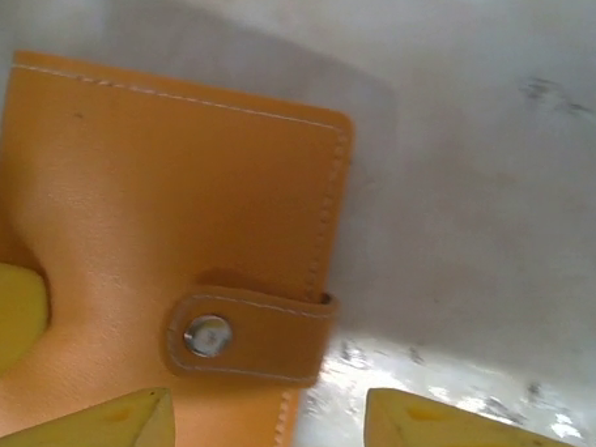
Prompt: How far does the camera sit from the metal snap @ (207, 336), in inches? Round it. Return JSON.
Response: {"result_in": 4}

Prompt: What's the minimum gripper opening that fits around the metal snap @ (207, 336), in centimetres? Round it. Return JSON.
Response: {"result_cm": 1}

